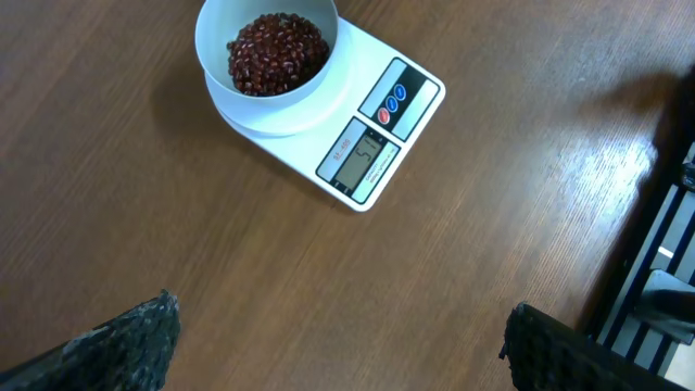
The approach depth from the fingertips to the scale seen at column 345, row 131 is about 10.2 inches.
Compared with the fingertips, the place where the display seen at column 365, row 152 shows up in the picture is higher.
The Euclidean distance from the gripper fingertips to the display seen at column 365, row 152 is 10.0 inches.
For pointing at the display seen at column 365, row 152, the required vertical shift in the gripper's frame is down.
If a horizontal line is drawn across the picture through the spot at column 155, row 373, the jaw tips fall above it.
